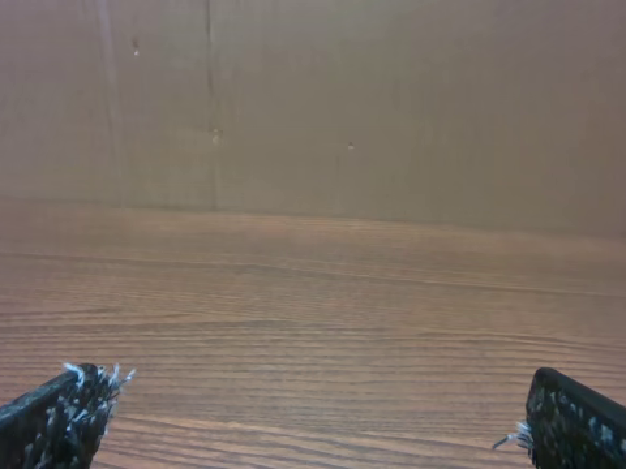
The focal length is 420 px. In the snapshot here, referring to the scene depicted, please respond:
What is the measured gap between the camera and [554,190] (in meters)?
0.590

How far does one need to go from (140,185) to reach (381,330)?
16.99 inches

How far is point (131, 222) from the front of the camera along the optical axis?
1.954 ft

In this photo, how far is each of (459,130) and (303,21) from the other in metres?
0.249

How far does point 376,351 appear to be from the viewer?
375mm

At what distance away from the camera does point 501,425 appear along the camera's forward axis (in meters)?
0.306

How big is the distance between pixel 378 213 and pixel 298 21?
0.918 feet

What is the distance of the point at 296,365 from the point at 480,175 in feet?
1.290

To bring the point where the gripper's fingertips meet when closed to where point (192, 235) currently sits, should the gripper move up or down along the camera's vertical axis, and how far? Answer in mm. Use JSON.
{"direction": "up", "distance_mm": 34}

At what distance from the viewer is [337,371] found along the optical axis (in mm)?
350

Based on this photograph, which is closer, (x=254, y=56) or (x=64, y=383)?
(x=64, y=383)

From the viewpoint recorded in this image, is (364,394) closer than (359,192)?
Yes

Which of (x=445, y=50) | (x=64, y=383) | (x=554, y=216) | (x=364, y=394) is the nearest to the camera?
(x=64, y=383)

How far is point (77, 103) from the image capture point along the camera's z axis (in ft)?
1.945

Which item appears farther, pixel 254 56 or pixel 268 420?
pixel 254 56

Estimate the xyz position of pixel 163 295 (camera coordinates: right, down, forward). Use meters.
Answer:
(-0.154, 0.063, 0.441)

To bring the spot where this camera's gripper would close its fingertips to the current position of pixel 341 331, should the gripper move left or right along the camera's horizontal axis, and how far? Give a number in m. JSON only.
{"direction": "right", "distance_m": 0.024}

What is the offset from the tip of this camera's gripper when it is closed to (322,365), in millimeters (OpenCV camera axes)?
(6, 76, 261)

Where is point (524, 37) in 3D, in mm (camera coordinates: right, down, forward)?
(262, -244, 510)

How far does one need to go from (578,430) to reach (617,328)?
426mm

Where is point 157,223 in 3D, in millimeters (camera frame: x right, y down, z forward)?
(-217, -16, 594)

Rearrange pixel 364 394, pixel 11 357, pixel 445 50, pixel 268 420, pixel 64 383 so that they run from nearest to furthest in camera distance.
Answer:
pixel 64 383 < pixel 268 420 < pixel 364 394 < pixel 11 357 < pixel 445 50

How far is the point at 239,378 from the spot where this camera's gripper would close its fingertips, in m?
0.267

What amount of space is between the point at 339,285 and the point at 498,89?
332 millimetres

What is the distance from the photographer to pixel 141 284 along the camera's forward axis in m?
0.457

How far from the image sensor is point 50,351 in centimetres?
36.1

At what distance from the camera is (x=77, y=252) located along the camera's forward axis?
20.25 inches
